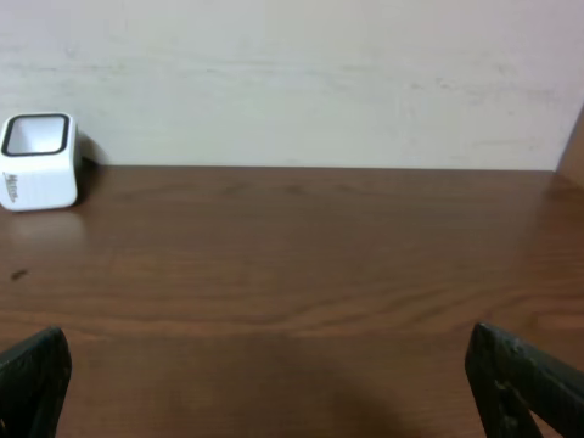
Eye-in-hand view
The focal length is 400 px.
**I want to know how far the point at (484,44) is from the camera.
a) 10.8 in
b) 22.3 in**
b) 22.3 in

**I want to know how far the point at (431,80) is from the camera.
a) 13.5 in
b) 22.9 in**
b) 22.9 in

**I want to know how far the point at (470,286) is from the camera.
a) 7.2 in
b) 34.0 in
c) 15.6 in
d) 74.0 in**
c) 15.6 in

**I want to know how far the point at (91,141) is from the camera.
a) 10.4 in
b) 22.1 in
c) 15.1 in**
b) 22.1 in

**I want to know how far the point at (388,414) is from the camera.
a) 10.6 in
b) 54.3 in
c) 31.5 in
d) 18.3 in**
a) 10.6 in

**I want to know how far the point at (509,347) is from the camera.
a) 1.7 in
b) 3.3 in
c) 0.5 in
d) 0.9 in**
b) 3.3 in

